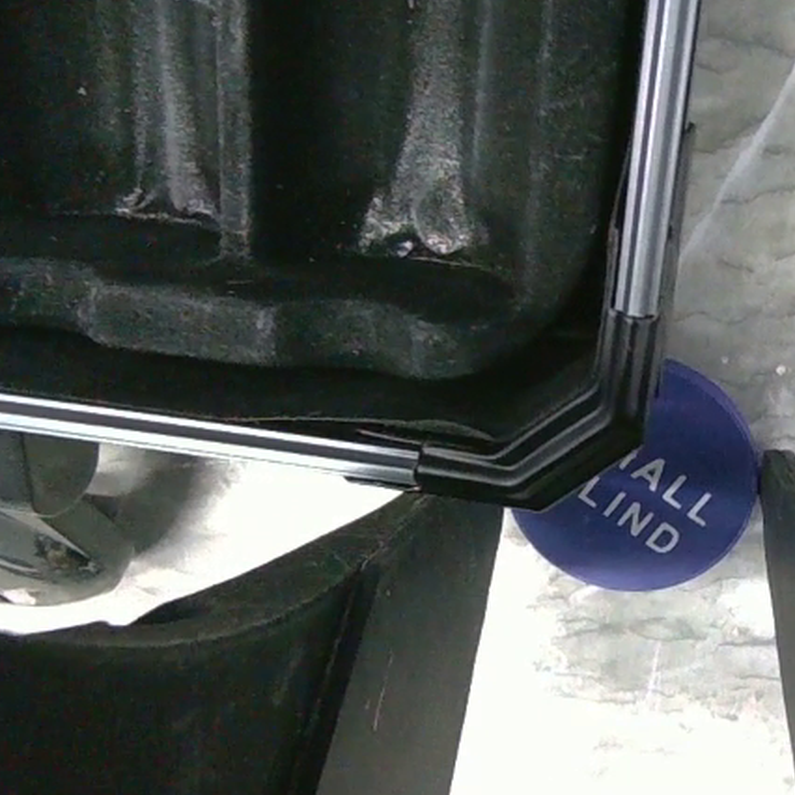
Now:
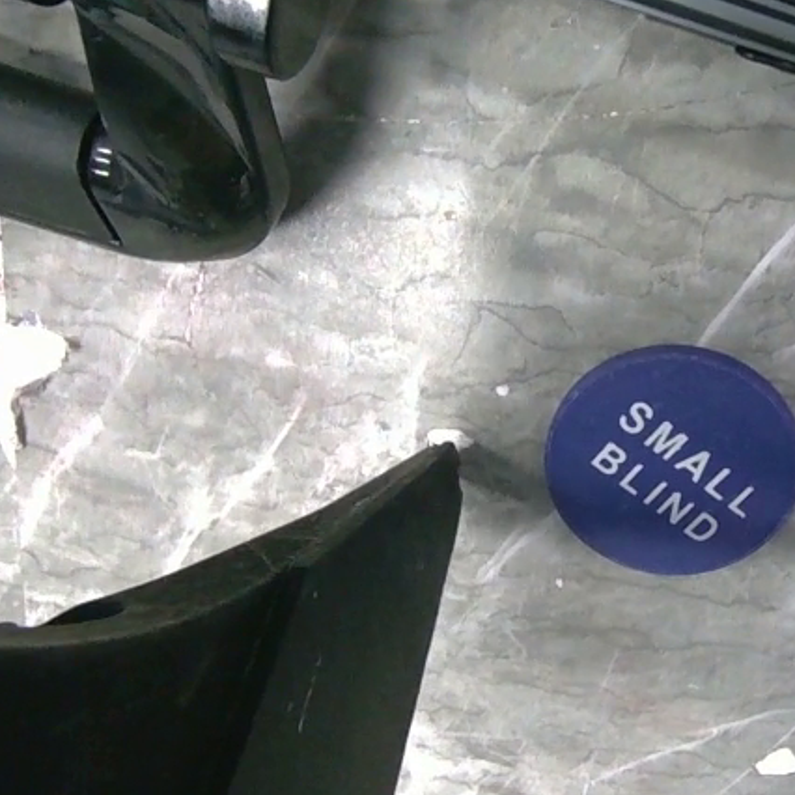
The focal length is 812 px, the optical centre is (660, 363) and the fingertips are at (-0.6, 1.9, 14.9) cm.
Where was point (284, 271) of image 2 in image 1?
[158, 585]
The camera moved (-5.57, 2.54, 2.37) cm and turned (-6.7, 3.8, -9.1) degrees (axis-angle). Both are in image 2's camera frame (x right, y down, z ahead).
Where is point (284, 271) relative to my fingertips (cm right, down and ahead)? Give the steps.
Same point in image 1: (158, 585)
Lens distortion: small
Corrected for the turn = (158, 585) rotated by (6.7, -3.8, 9.1) degrees = (69, 406)
Parallax in x = 69 − 284 = -215 px
Pixels from centre = 69 − 660 = -591 px
Depth = (focal length × move right − pixels from centre × move ahead) ÷ parallax = (812 × (-5.57) − (-591) × 2.37) ÷ (-215) = (-4522.84 − (-1400.67)) ÷ (-215) = -3122.17 ÷ (-215) = 14.5 cm
Right of the camera = (x − centre x) × depth ÷ focal length = (284 − 660) × 14.5 ÷ 812 = -6.7 cm
Down from the camera = (y − centre y) × depth ÷ focal length = (271 − 363) × 14.5 ÷ 812 = -1.6 cm
Offset = (right, down, depth) − fingertips = (-6.7, -1.6, 14.5) − (-0.6, 1.9, 14.9) = (-6.1, -3.5, -0.4) cm
Between the fingers? no
